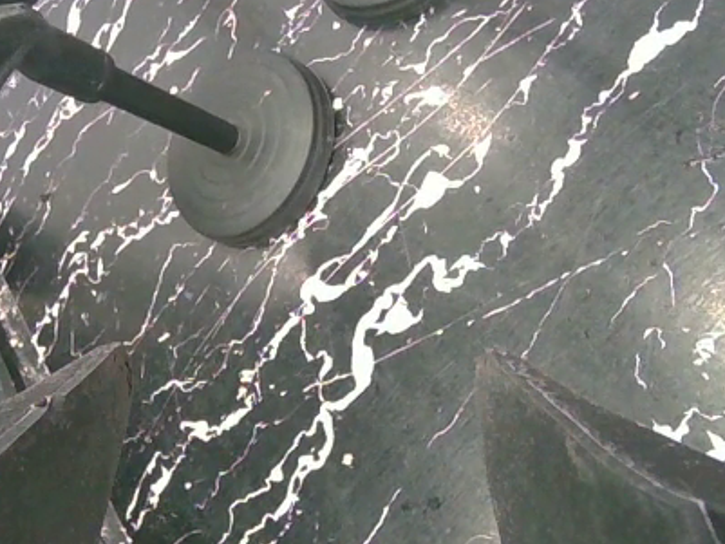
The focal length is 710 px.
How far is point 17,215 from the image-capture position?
520mm

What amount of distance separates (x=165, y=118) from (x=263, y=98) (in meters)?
0.063

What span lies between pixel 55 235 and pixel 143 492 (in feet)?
0.670

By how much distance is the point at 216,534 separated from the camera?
35.5cm

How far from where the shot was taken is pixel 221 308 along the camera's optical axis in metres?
0.388

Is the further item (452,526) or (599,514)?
(452,526)

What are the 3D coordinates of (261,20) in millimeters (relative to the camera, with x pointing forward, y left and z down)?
(424, 61, -152)

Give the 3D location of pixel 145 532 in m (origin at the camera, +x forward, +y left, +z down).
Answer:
(0.381, 0.119, 0.143)

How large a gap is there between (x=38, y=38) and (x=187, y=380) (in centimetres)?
20.0

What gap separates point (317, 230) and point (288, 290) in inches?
1.35

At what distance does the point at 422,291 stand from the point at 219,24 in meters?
0.236

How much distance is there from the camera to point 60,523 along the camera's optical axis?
4.16 inches

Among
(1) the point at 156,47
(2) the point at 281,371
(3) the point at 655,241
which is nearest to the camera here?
(3) the point at 655,241

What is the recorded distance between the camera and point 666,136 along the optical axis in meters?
0.286

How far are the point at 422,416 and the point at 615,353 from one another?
8.5cm

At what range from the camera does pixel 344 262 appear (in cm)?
35.2

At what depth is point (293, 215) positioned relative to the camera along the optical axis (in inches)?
14.64

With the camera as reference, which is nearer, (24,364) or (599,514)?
(599,514)

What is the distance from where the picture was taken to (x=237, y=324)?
37.9 centimetres

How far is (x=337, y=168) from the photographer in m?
0.368

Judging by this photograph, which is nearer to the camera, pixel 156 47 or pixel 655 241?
pixel 655 241

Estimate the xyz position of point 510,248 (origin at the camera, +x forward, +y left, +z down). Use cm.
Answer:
(30.8, -6.3, -1.0)

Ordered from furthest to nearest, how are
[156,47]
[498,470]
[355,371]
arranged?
[156,47]
[355,371]
[498,470]
